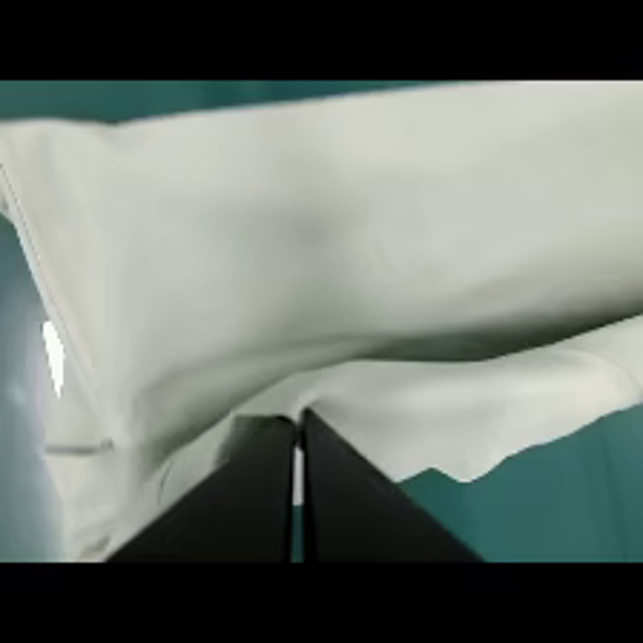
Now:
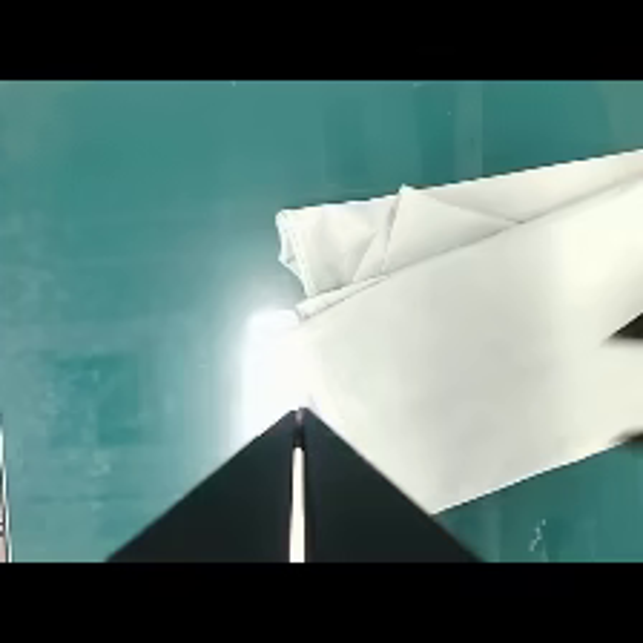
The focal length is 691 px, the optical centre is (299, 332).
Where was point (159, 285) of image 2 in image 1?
out of view
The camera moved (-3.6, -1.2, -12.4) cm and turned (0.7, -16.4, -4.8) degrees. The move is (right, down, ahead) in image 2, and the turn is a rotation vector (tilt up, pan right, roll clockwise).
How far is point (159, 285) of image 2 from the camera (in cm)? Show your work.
Same point in image 1: out of view, so can't triangulate
Depth: about 47.6 cm
